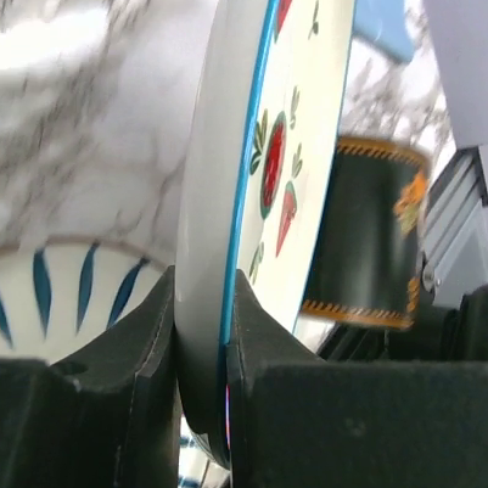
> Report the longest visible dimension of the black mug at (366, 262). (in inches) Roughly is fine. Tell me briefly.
Probably 4 inches.
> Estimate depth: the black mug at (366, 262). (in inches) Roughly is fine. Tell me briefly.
The depth is 11 inches.
